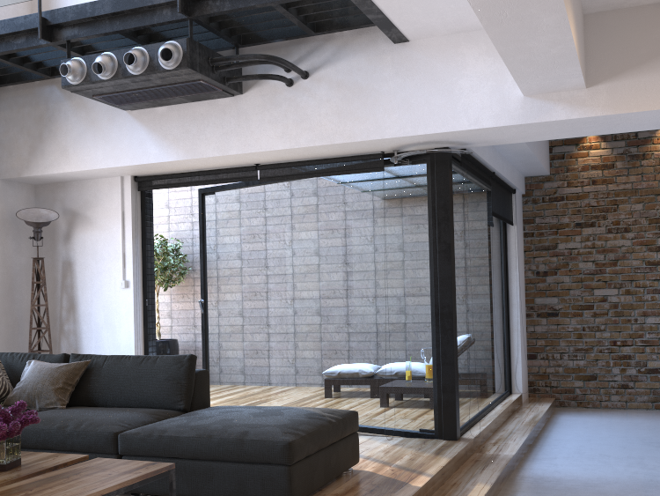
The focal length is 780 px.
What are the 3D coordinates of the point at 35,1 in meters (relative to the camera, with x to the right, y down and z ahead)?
(-2.54, -2.12, 6.78)

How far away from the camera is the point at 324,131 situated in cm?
531

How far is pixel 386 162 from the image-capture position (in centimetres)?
583

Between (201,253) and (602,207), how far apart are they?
13.5 feet

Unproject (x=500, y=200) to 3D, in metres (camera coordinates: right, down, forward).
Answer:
(1.56, -0.43, 7.19)

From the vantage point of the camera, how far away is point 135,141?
19.3 ft

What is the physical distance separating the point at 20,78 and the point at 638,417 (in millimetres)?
6259

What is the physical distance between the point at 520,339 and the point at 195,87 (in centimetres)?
429

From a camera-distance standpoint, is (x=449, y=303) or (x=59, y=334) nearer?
(x=449, y=303)

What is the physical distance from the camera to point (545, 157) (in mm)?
7866

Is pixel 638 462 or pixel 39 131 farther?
pixel 39 131

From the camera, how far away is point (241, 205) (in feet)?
22.3

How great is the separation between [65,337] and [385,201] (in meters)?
2.98

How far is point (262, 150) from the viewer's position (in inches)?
216

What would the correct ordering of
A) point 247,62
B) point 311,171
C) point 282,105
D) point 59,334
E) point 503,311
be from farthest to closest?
point 503,311 → point 59,334 → point 311,171 → point 282,105 → point 247,62

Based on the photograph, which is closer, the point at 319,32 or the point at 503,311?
the point at 319,32

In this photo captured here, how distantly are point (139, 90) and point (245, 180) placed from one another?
3.63ft

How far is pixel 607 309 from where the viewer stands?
7982 millimetres

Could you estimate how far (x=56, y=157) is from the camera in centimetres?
613

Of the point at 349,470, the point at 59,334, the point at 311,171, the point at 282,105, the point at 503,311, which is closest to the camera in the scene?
the point at 349,470

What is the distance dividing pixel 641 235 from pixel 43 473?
650cm

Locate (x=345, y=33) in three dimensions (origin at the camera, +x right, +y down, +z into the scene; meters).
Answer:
(0.10, -1.43, 5.29)

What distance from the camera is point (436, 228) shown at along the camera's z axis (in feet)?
18.1
